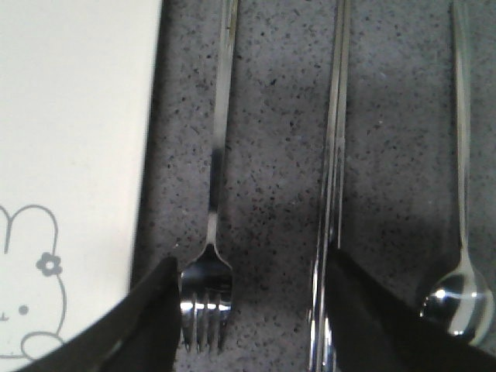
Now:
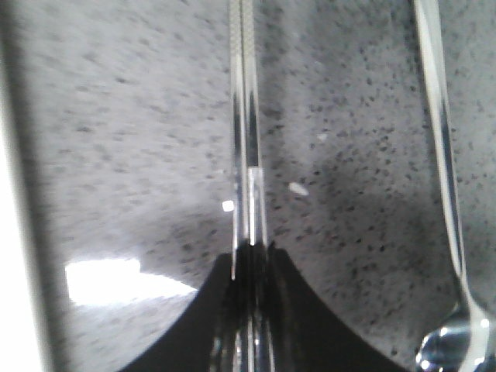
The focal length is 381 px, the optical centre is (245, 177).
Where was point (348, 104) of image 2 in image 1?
[399, 106]
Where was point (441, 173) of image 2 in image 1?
[458, 168]
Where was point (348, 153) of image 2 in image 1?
[394, 141]
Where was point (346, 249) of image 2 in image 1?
[382, 212]
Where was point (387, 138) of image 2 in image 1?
[423, 135]
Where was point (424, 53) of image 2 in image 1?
[458, 80]
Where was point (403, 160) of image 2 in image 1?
[432, 153]
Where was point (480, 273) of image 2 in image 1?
[476, 248]
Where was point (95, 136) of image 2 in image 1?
[210, 92]
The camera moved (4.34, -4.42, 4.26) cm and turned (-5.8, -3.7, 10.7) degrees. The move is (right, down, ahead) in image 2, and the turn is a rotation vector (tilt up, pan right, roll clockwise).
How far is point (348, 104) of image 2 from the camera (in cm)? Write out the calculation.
Same point in image 1: (399, 106)
Lens distortion: small
Without the rotation = (399, 106) rotated by (5.8, 3.7, -10.7) degrees = (413, 31)
Parallax in y = 31 - 104 = -73 px
Pixels from centre = 31 - 177 = -146 px
Depth = (focal length * move down - pixels from centre * move ahead) / parallax = (381 * (-4.42) - (-146) * 4.26) / (-73) = (-1684.02 - (-621.96)) / (-73) = -1062.06 / (-73) = 14.5 cm
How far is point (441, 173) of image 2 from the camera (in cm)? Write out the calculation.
Same point in image 1: (458, 168)
Lens distortion: small
Without the rotation = (458, 168) rotated by (5.8, 3.7, -10.7) degrees = (485, 84)
Parallax in y = 84 - 173 = -89 px
Pixels from centre = 84 - 177 = -93 px
Depth = (focal length * move down - pixels from centre * move ahead) / parallax = (381 * (-4.42) - (-93) * 4.26) / (-89) = (-1684.02 - (-396.18)) / (-89) = -1287.84 / (-89) = 14.5 cm
